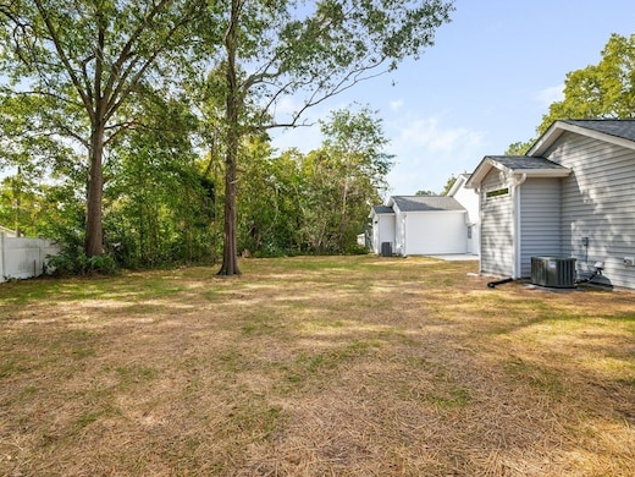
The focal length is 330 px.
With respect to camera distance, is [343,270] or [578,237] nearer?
[578,237]

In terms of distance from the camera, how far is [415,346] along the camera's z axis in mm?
3876

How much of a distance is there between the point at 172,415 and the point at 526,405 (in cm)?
260

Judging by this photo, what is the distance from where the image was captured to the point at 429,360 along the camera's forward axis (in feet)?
11.3

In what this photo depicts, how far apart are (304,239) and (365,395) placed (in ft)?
64.8

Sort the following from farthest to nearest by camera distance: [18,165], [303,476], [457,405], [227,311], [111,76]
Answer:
[18,165], [111,76], [227,311], [457,405], [303,476]

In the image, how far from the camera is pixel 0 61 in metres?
9.92

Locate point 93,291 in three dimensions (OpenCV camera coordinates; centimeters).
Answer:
(-554, 131, 803)

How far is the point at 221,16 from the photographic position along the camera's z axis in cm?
957

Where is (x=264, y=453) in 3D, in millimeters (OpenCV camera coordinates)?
(-314, 1259, 1929)

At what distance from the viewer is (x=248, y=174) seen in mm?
12876

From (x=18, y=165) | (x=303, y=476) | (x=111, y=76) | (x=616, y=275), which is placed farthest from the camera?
(x=18, y=165)

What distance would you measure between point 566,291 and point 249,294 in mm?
6999

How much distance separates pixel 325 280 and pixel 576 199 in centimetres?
667

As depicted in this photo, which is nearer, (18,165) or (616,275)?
(616,275)

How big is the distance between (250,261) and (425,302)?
479 inches

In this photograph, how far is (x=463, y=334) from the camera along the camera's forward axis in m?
4.36

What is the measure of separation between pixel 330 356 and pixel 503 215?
26.0ft

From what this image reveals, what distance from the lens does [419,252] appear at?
753 inches

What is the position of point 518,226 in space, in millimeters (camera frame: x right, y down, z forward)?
(5220, -302, 8735)

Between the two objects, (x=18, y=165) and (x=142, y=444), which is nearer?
(x=142, y=444)

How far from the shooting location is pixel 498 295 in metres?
7.03

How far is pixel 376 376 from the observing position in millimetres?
3046
